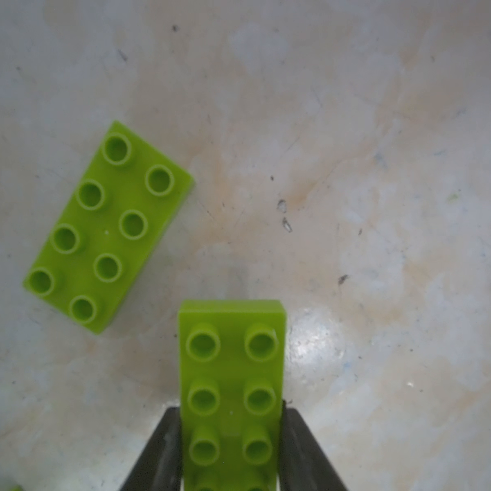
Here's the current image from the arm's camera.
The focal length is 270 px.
<question>If the arm on the image's right takes whichever of the two is further right, which does it take, the long lime green brick at (133, 186) or the small lime green lego brick at (231, 333)?</question>
<answer>the small lime green lego brick</answer>
<question>If the picture loses rows of pixels from its bottom, does the long lime green brick at (133, 186) outlast the small lime green lego brick at (231, 333)?</question>
<answer>yes</answer>
<question>Is the long lime green brick at (133, 186) neither left of the centre nor in the exact middle of the photo?</question>
<answer>no</answer>
